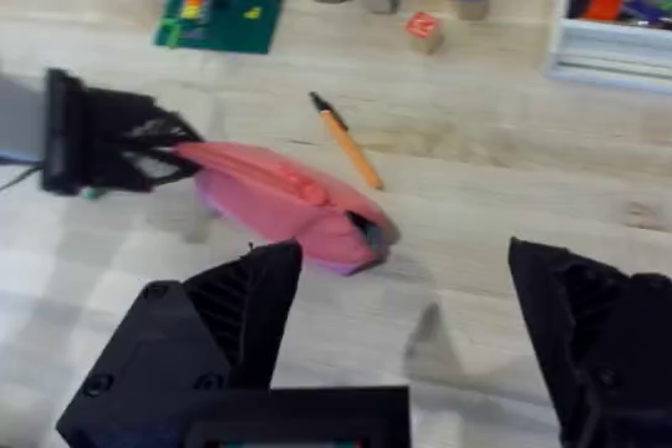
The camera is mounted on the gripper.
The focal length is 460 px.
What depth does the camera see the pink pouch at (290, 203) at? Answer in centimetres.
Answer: 40.7
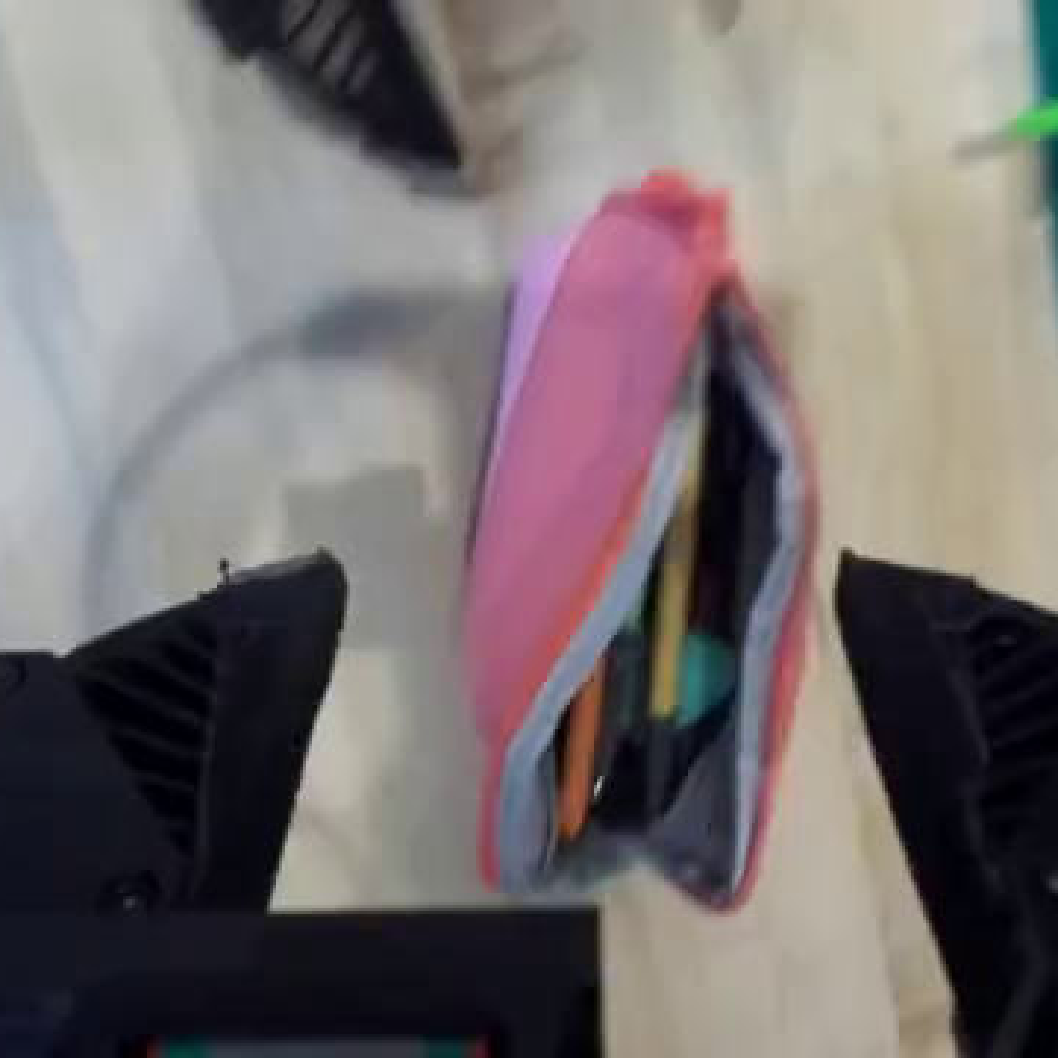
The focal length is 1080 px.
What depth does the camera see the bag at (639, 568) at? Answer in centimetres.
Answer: 29.9
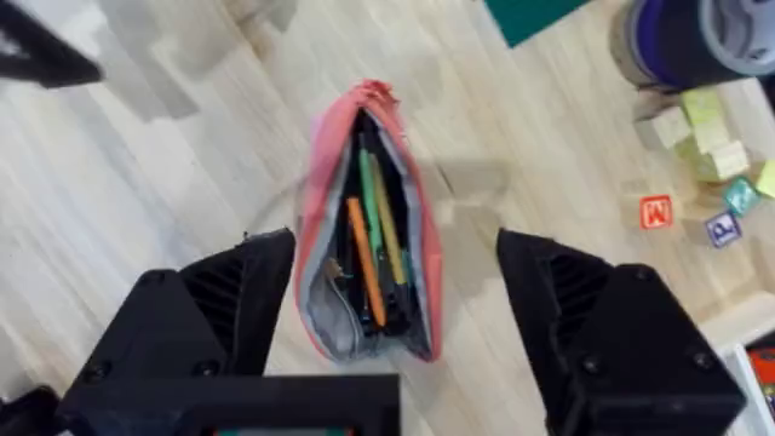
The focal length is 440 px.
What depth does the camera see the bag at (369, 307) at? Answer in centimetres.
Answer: 38.6
